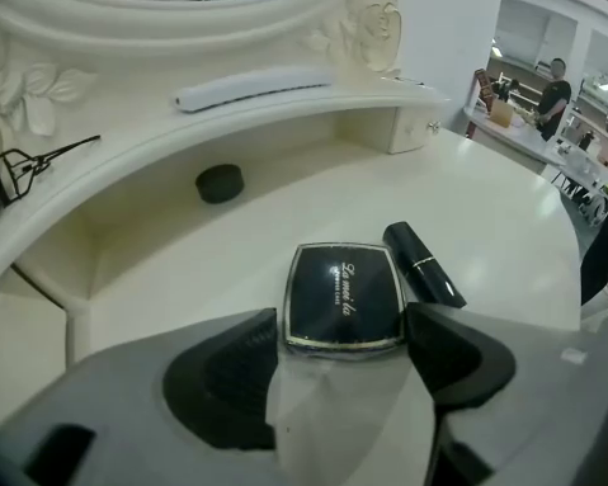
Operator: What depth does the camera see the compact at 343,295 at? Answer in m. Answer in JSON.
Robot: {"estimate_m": 0.103}
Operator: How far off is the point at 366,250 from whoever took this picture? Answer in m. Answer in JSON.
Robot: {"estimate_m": 0.119}
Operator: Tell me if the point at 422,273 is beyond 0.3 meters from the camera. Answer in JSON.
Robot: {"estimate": false}
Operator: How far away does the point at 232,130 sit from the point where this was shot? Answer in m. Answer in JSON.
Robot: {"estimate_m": 0.106}
